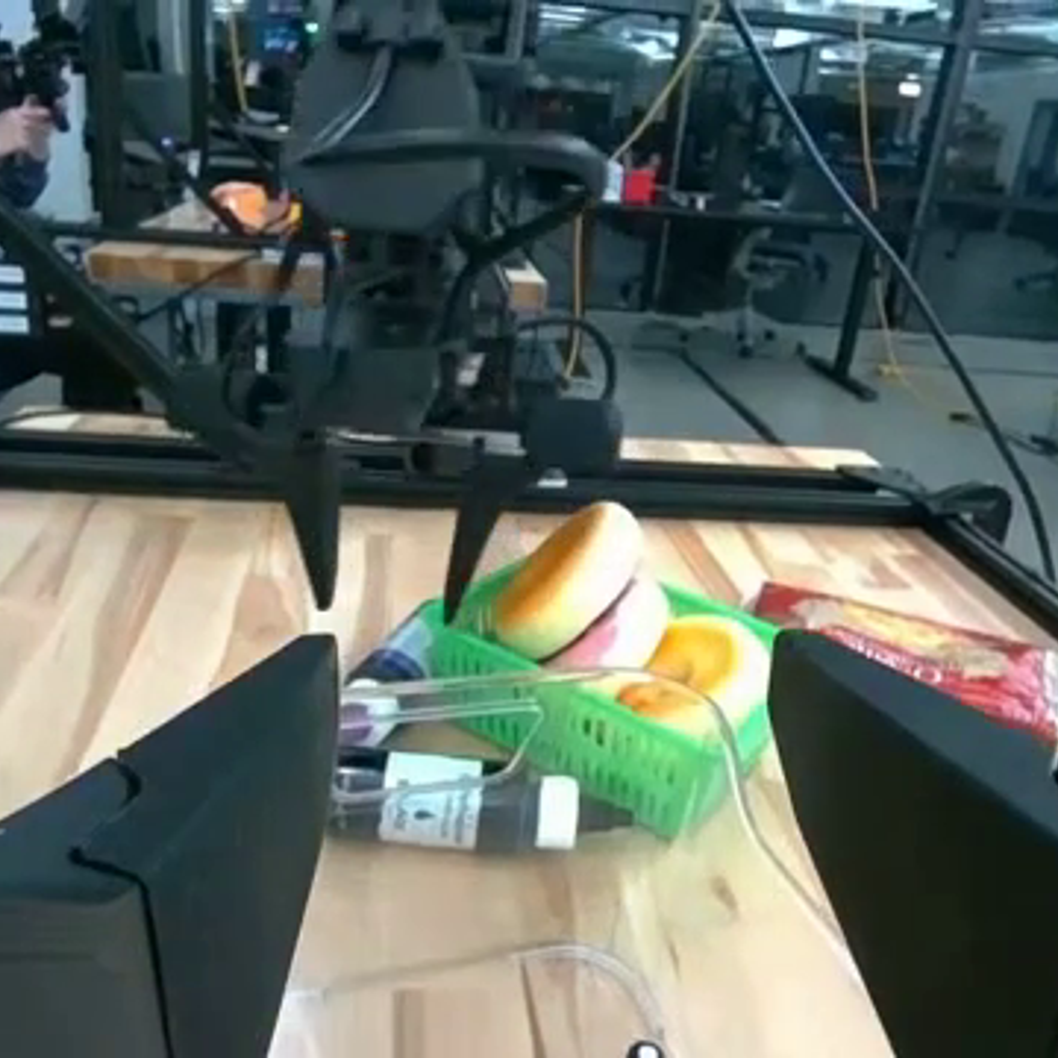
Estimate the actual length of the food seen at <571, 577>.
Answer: around 0.080 m
